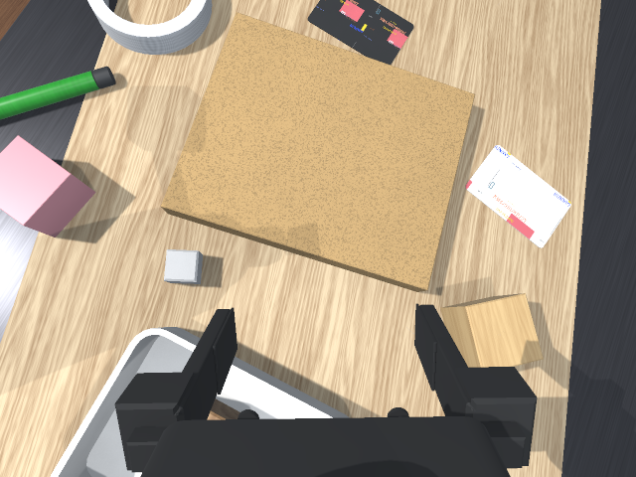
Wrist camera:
sensor-to-block seen at column 183, row 266 distance:
32 centimeters
depth reading for the marker seen at column 56, row 91:
34 centimeters
distance from camera to the box seen at column 323, row 154:
34 centimeters
